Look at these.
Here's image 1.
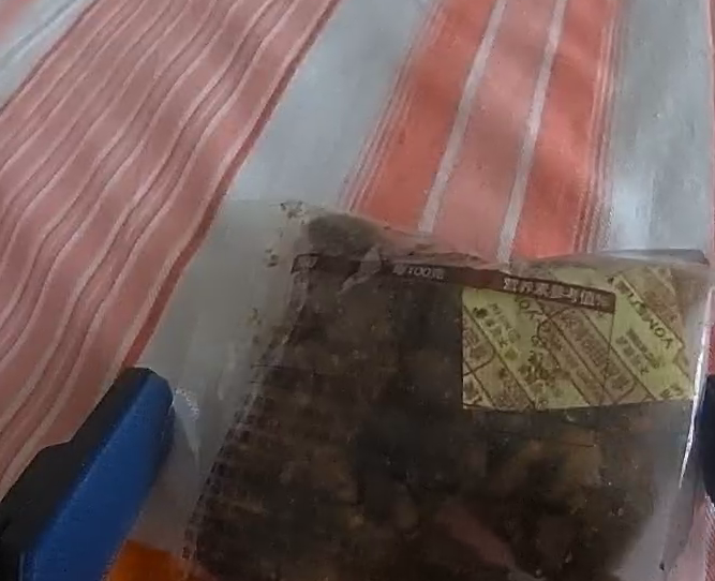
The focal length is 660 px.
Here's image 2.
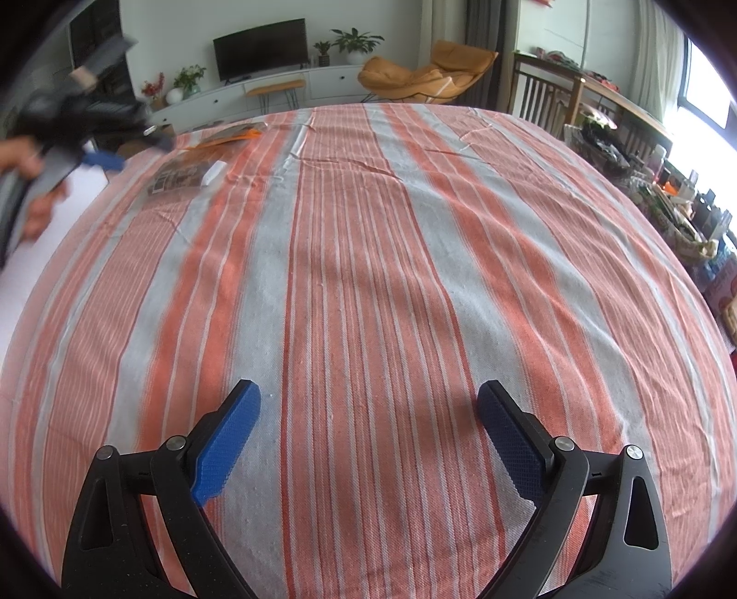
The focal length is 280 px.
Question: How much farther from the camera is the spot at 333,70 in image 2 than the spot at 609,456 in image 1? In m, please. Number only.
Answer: 1.724

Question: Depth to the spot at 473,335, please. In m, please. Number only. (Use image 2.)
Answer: 0.129

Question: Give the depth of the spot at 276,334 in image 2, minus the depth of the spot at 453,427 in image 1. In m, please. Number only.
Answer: 0.037

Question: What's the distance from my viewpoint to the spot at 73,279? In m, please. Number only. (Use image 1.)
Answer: 0.138

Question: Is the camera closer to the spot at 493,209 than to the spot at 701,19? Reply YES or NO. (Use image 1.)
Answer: YES

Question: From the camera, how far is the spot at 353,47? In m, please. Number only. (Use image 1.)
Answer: 0.166

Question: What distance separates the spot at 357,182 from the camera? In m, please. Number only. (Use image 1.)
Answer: 0.143

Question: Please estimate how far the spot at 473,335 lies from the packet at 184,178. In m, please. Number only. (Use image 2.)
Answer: 0.294

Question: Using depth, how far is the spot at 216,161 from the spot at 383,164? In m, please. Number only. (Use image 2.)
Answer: 0.174

